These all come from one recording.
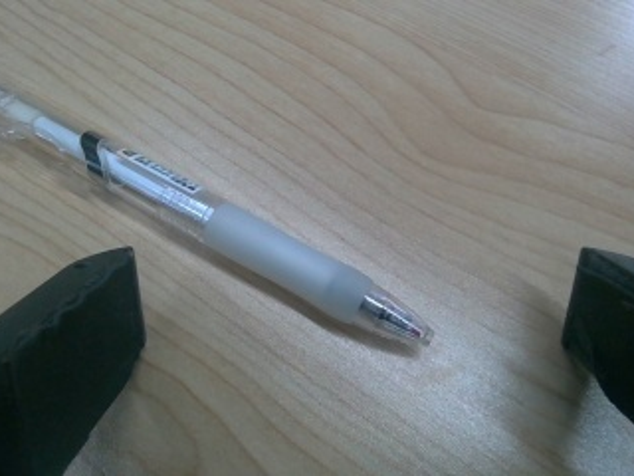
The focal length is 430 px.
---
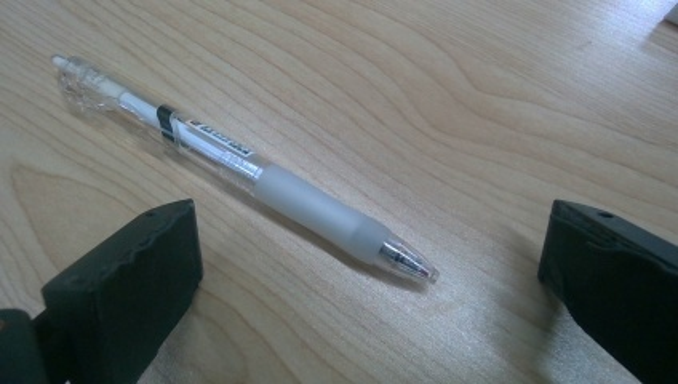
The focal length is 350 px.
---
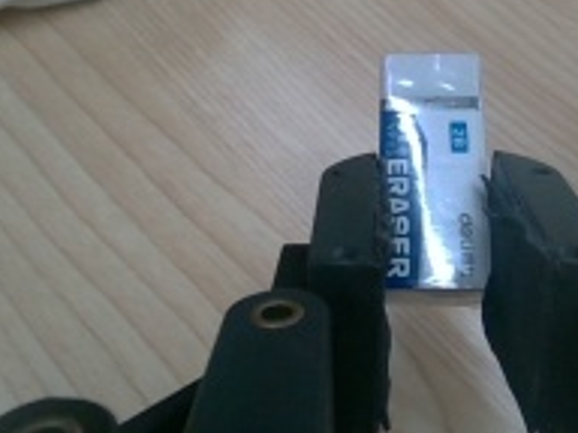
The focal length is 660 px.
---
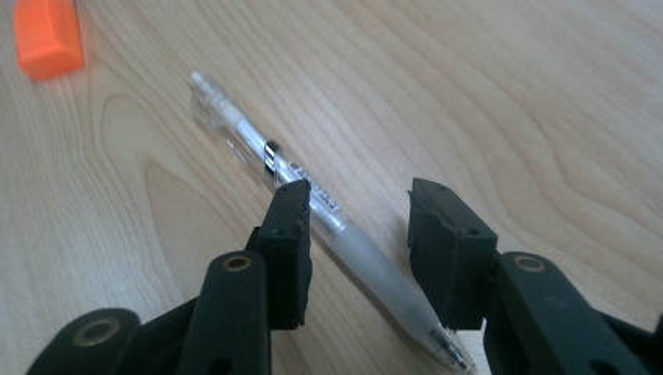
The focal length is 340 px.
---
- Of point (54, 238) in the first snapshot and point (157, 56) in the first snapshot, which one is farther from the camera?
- point (157, 56) in the first snapshot
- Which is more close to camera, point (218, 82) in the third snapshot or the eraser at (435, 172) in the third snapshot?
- the eraser at (435, 172) in the third snapshot
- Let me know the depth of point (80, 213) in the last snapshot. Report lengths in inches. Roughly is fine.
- ~5 inches
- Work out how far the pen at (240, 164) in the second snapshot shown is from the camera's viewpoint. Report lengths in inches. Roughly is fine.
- ~4 inches
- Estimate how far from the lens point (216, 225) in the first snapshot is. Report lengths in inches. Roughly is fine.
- ~4 inches
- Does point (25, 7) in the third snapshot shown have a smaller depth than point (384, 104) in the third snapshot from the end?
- nope
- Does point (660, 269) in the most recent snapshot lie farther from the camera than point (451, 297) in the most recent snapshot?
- yep
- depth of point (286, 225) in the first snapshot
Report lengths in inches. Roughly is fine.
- ~4 inches
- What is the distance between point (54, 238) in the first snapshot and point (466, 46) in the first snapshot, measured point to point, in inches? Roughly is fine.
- ~5 inches
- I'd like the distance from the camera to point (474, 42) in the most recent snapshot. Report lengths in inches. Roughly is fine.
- ~6 inches
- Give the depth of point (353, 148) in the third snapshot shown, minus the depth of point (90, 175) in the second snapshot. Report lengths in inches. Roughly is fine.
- 2 inches
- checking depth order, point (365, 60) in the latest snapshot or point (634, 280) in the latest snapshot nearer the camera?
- point (634, 280) in the latest snapshot
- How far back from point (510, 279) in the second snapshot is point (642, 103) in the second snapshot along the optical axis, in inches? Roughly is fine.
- ~1 inch
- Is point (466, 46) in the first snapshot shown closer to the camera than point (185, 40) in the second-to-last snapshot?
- yep
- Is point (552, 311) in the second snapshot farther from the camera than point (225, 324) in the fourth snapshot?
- yep
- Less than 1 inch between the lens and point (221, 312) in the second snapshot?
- nope
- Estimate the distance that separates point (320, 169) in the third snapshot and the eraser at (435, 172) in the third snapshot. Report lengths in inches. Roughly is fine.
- ~3 inches
